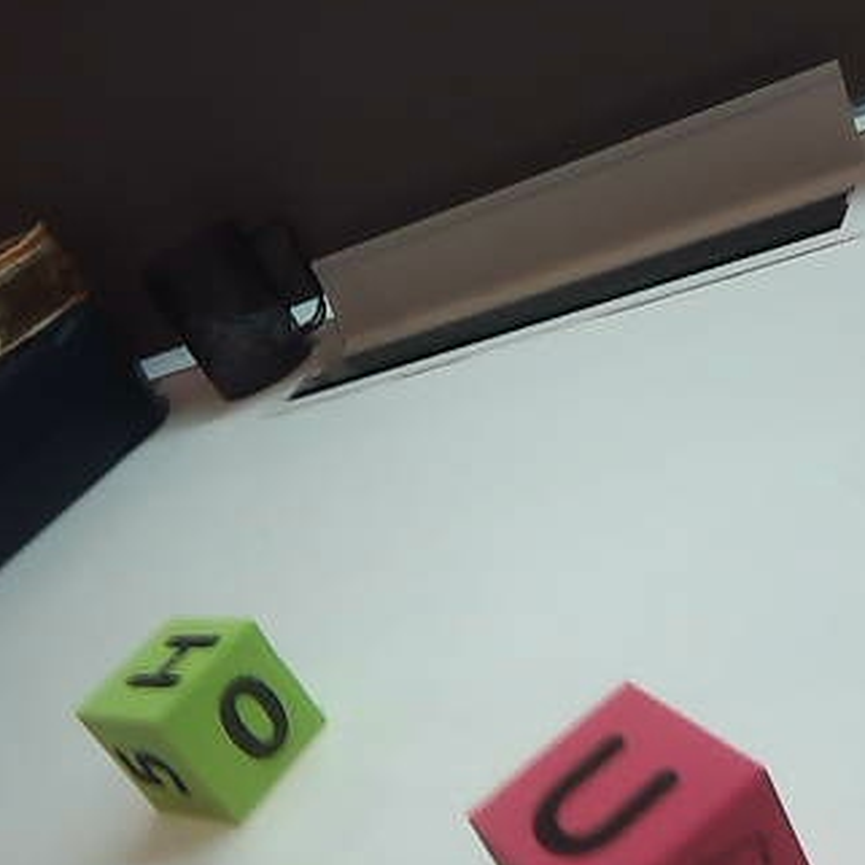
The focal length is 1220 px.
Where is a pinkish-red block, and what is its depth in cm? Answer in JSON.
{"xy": [648, 847], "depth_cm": 25.1}
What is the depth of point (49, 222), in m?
0.911
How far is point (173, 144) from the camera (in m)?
0.836
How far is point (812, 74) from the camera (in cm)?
65.1
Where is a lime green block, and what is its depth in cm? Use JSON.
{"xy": [203, 715], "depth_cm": 41.1}
